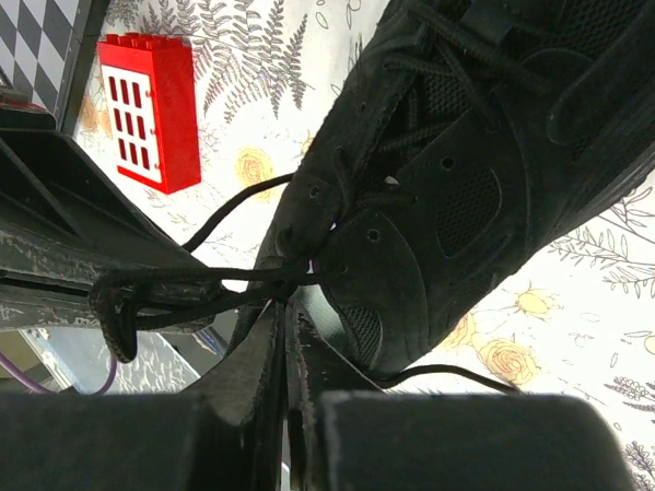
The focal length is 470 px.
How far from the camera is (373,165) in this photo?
0.149 meters

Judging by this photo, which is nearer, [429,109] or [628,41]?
[628,41]

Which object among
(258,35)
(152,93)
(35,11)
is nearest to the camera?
(258,35)

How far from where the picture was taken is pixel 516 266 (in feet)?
0.577

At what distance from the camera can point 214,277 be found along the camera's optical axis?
0.132 m

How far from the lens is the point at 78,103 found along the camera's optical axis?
412 mm

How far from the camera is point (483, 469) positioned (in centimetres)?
3.1

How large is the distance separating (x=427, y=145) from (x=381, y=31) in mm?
43

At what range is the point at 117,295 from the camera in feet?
0.381

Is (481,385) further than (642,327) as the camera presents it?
Yes

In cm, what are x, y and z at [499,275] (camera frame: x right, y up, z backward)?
(6.1, -1.1, -17.5)

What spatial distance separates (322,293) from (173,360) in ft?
1.240

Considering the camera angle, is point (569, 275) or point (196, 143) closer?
point (569, 275)

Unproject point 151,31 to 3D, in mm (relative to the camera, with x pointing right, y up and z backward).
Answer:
(-123, 150, -320)

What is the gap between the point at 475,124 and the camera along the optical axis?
0.447 ft

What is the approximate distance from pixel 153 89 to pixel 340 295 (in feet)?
0.686

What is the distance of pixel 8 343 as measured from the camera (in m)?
2.262

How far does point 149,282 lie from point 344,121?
79 millimetres

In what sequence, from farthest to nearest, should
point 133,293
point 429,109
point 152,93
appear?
point 152,93, point 429,109, point 133,293

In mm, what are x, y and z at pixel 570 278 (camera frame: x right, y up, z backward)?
(106, -14, -216)

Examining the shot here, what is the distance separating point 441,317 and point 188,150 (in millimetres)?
227

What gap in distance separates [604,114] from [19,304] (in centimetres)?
16.3

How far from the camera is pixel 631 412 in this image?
0.732ft
